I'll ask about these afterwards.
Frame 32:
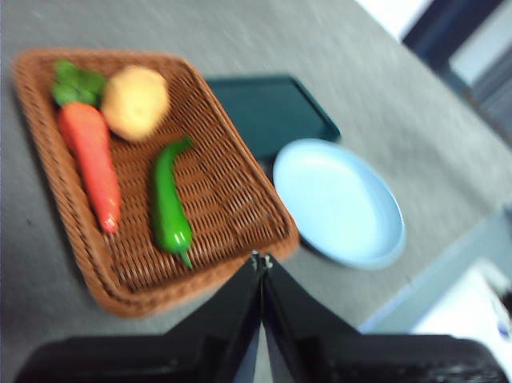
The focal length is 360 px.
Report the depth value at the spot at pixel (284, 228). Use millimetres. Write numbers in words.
three hundred sixty-one millimetres
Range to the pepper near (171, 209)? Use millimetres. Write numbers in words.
three hundred thirty-eight millimetres
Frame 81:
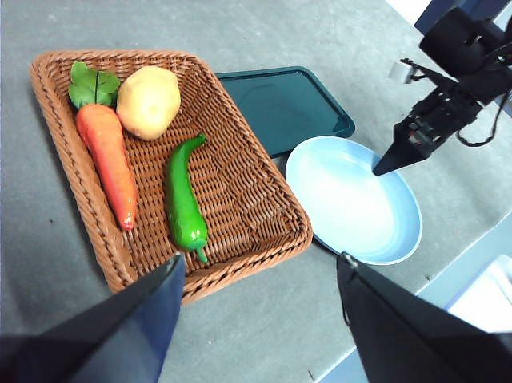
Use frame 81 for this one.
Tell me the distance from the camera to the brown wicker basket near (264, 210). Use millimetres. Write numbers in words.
three hundred eighty-eight millimetres
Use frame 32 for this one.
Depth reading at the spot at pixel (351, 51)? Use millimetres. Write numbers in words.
eight hundred twenty-six millimetres
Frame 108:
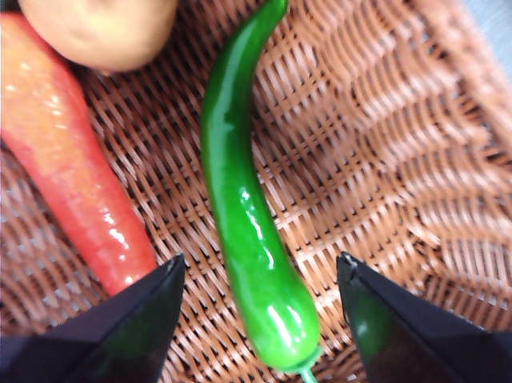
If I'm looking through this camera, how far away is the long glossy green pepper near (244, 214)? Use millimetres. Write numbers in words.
one hundred forty-seven millimetres
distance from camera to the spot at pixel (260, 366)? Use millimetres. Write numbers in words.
one hundred eighty-one millimetres
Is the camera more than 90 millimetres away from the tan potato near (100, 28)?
yes
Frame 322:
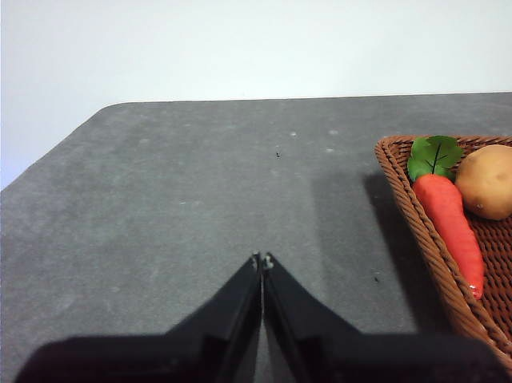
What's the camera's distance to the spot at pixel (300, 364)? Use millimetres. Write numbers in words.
seventy-one millimetres
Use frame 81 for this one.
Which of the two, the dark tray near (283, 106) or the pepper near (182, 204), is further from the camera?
the dark tray
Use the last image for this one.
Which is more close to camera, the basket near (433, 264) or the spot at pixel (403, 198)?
the basket near (433, 264)
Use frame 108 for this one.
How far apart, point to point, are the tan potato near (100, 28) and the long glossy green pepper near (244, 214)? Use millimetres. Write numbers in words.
eighty-three millimetres
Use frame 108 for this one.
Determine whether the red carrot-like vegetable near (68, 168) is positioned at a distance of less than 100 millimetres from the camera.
no
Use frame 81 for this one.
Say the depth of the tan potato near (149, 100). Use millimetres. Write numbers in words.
three hundred sixty-seven millimetres
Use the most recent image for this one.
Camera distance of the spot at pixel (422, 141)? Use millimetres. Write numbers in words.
three hundred fifty-seven millimetres
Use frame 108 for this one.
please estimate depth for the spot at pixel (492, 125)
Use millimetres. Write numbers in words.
one hundred twenty-four millimetres
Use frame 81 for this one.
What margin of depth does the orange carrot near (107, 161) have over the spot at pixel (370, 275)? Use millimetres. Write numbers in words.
two hundred twenty-seven millimetres
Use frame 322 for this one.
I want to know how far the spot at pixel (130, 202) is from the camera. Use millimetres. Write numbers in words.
four hundred one millimetres
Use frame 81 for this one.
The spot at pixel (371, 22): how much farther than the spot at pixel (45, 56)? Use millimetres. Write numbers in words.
five hundred forty millimetres
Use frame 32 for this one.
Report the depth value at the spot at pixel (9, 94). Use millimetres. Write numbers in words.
three hundred eighty-four millimetres
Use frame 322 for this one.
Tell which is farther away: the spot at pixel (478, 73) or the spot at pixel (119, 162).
the spot at pixel (478, 73)
